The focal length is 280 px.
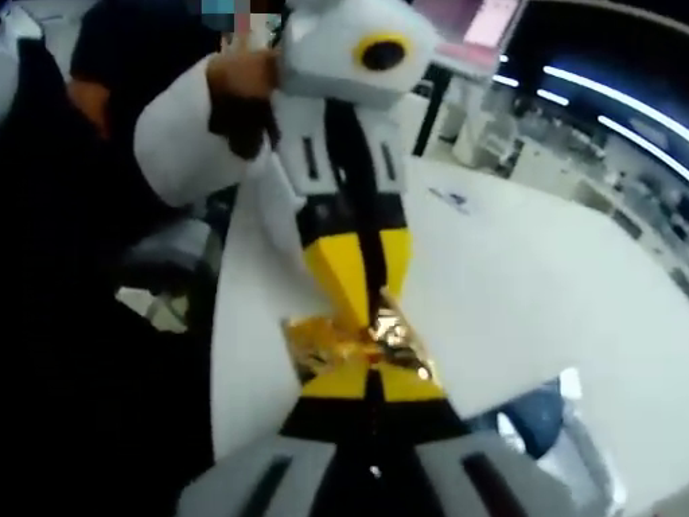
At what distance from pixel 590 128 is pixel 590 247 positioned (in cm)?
455.7

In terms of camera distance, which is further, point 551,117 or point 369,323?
point 551,117

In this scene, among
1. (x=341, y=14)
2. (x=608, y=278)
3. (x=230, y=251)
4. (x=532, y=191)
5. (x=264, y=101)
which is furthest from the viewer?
(x=532, y=191)

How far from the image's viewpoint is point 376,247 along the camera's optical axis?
0.15 meters

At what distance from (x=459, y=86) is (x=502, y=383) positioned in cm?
440.6

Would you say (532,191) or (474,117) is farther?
(474,117)

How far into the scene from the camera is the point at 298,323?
14.3cm

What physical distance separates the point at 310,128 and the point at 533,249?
0.941 ft

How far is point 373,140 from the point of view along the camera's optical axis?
154 millimetres

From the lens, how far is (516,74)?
334.7cm

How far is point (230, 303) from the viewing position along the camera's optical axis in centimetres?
14.4

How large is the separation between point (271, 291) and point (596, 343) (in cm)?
27.2

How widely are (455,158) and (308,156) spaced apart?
3901 millimetres

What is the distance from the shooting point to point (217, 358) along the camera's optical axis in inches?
4.63

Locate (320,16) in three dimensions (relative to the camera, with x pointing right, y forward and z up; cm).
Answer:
(-1.5, 9.6, 11.3)

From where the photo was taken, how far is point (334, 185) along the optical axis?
0.14 meters

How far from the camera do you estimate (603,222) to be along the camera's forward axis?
0.56 metres

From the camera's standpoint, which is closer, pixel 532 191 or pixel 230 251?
pixel 230 251

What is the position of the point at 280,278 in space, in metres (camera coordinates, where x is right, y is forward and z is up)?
(-0.039, 0.168, -0.012)

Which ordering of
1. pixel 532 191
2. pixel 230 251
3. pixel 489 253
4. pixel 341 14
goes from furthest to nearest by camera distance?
pixel 532 191 → pixel 489 253 → pixel 230 251 → pixel 341 14

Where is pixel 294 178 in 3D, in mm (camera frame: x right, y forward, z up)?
(-25, 130, 38)

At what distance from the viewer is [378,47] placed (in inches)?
4.06
